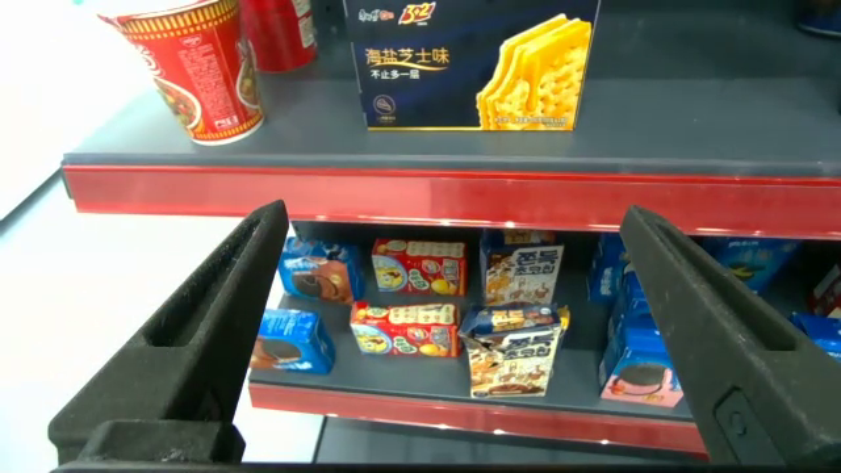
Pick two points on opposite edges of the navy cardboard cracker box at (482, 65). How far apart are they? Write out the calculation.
True span ~ 15.7 cm
Edges: (355, 65), (585, 65)
Apparent span = 585 - 355 = 230 px
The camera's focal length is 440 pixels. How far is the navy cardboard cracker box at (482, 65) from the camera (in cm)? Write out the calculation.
Distance from the camera = focal length * true span / apparent span = 440 * 15.7 / 230 = 30.0 cm
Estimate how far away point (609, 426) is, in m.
0.580
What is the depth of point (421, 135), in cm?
33.7
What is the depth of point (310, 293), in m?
0.718
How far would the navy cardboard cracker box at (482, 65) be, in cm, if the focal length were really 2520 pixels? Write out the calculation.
Distance from the camera = focal length * true span / apparent span = 2520 * 15.7 / 230 = 172.0 cm
